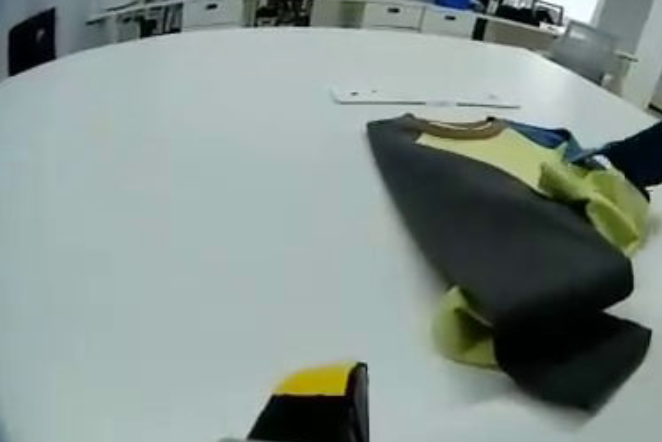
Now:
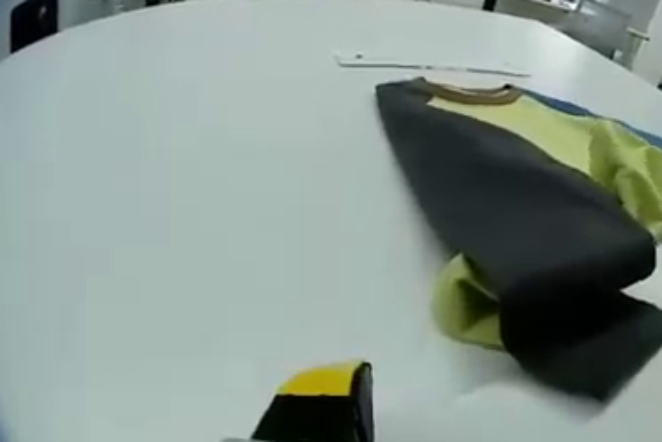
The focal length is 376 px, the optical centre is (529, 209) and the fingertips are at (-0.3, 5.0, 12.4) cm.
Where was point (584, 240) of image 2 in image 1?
[567, 267]
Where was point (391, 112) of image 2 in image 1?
[382, 149]
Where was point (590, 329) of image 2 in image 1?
[576, 347]
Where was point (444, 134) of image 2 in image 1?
[433, 169]
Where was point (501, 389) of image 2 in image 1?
[496, 406]
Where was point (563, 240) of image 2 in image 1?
[547, 267]
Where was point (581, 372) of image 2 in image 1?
[569, 387]
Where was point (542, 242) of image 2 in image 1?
[529, 271]
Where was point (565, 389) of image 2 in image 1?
[555, 403]
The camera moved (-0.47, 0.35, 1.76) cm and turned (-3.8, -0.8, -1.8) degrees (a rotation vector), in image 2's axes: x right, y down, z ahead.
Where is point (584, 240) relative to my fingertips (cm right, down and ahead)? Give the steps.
Match in image 1: (567, 267)
Lens distortion: small
With the camera's turn undone = (567, 267) rotated by (3.8, 0.8, 1.8) degrees = (571, 243)
Parallax in x = 571 − 584 = -13 px
Pixels from centre = 571 − 529 = 42 px
Depth = (focal length × move right − pixels from centre × move ahead) / parallax = (376 × (-0.47) − 42 × 1.76) / (-13) = (-176.72 − 73.92) / (-13) = -250.64 / (-13) = 19.3 cm
Right of the camera = (x − centre x) × depth / focal length = (584 − 529) × 19.3 / 376 = 2.8 cm
Down from the camera = (y − centre y) × depth / focal length = (240 − 209) × 19.3 / 376 = 1.6 cm
Offset = (right, down, depth) − fingertips = (2.8, 1.6, 19.3) − (-0.3, 5.0, 12.4) = (3.1, -3.4, 6.9) cm
Would closing now pinch that exact spot? no
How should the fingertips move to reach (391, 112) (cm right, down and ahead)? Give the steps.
Match in image 1: (382, 149)
Lens distortion: small
With the camera's turn undone = (382, 149) rotated by (3.8, 0.8, 1.8) degrees = (388, 119)
Parallax in y = 119 − 112 = 7 px, too small to triangulate
Estimated depth ≈ 31.2 cm
Right of the camera ≈ -12.4 cm
Down from the camera ≈ -8.6 cm
Offset = (right, down, depth) − fingertips = (-12.4, -8.6, 31.2) − (-0.3, 5.0, 12.4) = (-12.1, -13.6, 18.8) cm
Would closing now pinch that exact spot? no
